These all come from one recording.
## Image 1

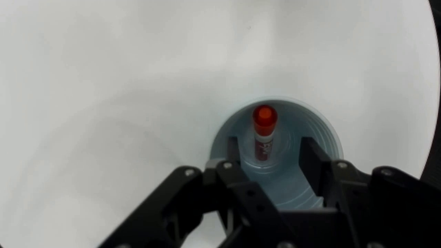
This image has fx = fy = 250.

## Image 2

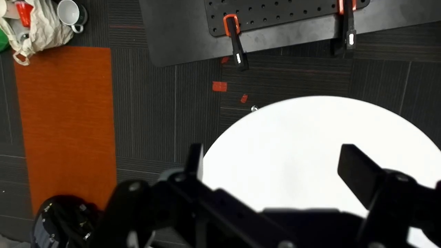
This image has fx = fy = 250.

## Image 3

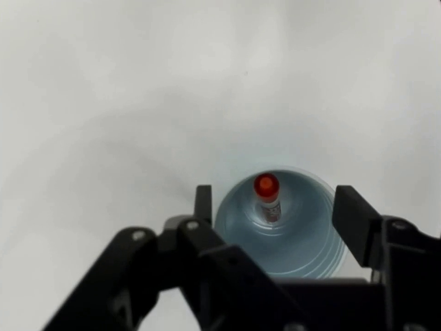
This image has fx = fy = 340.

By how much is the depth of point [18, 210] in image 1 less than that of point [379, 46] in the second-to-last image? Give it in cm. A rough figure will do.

81

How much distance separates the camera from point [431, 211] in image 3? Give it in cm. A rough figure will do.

35

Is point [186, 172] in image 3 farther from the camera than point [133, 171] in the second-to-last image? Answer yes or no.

No.

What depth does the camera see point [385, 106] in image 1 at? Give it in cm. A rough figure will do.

29

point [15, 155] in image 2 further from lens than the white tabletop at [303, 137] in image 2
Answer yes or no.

Yes.

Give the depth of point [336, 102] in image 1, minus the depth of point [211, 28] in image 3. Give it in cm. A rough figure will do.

-5

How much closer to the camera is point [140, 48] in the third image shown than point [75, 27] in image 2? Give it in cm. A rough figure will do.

96

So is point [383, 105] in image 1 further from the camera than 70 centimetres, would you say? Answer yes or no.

No.

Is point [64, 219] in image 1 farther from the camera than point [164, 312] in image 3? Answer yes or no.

No.

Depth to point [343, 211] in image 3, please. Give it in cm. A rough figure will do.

15

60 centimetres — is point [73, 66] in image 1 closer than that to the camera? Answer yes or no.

Yes.

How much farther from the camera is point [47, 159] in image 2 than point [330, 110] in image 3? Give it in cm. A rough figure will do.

119

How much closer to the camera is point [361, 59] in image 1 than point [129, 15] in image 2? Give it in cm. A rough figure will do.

99

